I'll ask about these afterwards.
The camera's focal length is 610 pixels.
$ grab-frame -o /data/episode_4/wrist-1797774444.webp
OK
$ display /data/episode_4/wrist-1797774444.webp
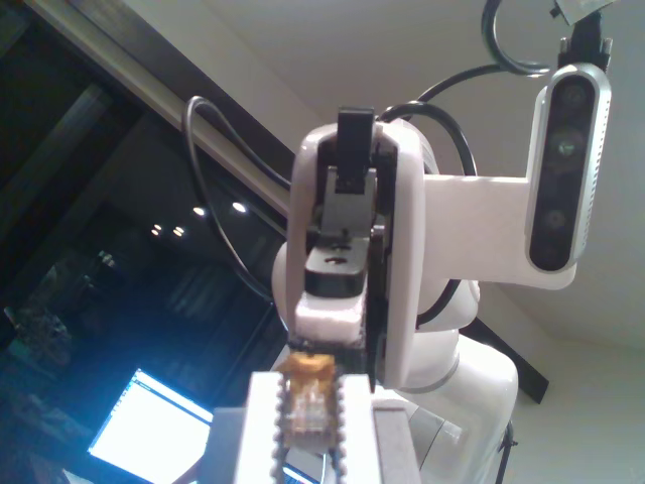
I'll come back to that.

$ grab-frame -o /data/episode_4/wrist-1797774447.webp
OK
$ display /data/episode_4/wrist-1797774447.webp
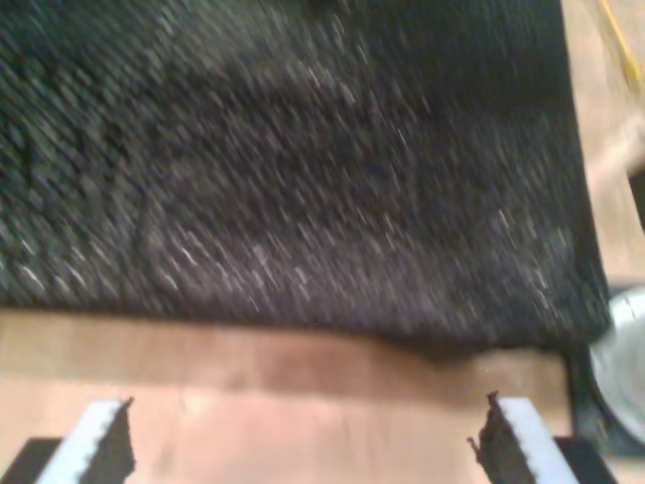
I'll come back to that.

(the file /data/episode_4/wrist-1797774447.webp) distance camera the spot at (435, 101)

The camera is 0.43 m from the spot at (435, 101).

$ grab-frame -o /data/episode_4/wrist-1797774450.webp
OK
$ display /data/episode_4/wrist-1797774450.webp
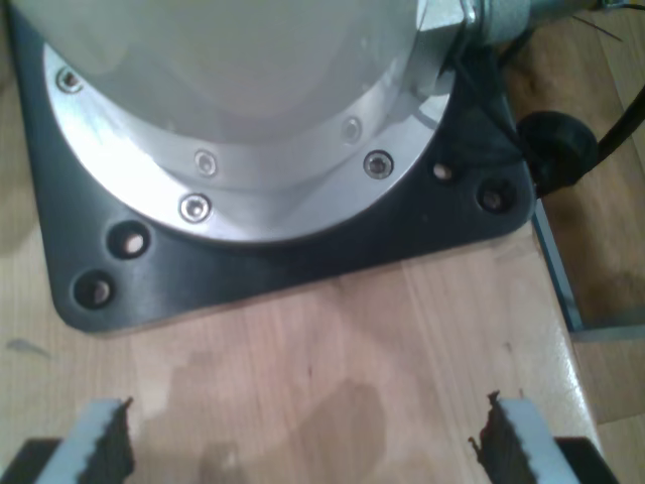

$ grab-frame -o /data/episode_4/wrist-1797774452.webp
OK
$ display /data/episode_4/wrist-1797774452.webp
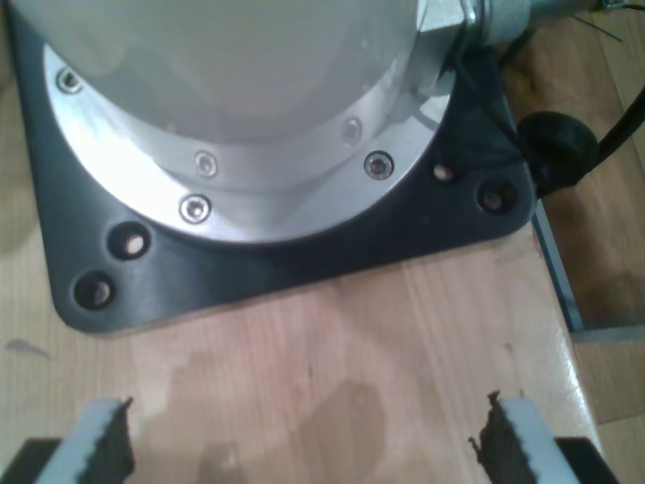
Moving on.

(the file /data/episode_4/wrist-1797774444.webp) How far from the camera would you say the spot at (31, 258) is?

2.35 m or so.

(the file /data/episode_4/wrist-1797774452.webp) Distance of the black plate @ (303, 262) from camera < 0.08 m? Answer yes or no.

No.

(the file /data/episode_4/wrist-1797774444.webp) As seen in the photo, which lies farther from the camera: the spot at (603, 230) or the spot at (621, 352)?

The farther one is the spot at (621, 352).

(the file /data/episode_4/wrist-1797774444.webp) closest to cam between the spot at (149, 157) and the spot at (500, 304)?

The spot at (149, 157) is in front.

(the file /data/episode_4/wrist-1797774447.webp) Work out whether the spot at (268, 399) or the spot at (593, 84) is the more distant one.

The spot at (593, 84), I'd say.

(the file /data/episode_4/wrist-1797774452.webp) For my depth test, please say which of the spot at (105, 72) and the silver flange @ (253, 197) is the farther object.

I think the silver flange @ (253, 197).

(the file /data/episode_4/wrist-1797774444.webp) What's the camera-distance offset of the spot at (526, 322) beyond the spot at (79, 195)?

Around 0.80 m, I think.

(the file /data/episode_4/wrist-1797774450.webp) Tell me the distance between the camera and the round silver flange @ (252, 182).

Its depth is about 0.17 m.

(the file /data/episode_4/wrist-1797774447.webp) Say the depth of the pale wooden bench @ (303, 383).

Looks like 0.44 m.

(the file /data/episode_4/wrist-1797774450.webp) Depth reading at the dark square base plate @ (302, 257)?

The depth is 0.19 m.

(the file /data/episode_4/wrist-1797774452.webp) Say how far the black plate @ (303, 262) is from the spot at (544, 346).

It's about 0.08 m.

